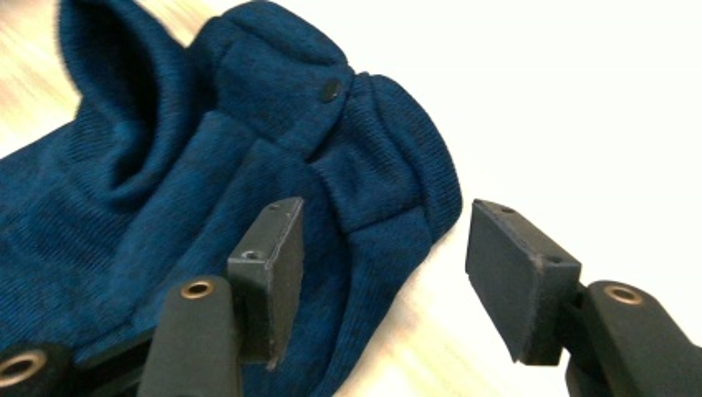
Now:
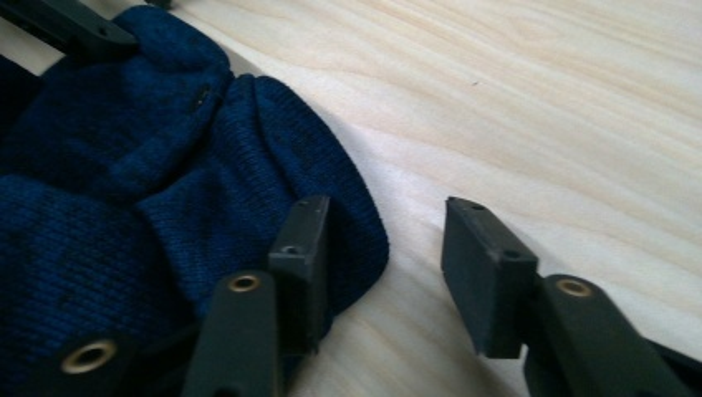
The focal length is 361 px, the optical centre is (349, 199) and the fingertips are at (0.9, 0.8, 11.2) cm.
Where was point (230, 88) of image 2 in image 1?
[355, 84]
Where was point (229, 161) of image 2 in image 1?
[358, 141]
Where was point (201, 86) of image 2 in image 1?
[330, 79]
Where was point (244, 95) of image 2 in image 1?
[366, 90]
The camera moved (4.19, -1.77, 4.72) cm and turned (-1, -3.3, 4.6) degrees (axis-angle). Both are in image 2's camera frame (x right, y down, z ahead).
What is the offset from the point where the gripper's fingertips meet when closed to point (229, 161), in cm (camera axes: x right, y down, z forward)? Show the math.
Same point in image 1: (358, 141)
Lens distortion: small
With the camera's turn undone = (358, 141) rotated by (1, 3.3, -4.6) degrees = (374, 133)
Parallax in x = 374 − 229 = 145 px
Pixels from centre = 374 − 349 = 25 px
Depth = (focal length × move right − pixels from centre × move ahead) / parallax = (361 × 4.19 − 25 × 4.72) / 145 = (1512.59 − 118) / 145 = 1394.59 / 145 = 9.6 cm
Right of the camera = (x − centre x) × depth / focal length = (229 − 349) × 9.6 / 361 = -3.2 cm
Down from the camera = (y − centre y) × depth / focal length = (161 − 199) × 9.6 / 361 = -1.0 cm
Offset = (right, down, depth) − fingertips = (-3.2, -1.0, 9.6) − (0.9, 0.8, 11.2) = (-4.1, -1.8, -1.6) cm
Between the fingers? no
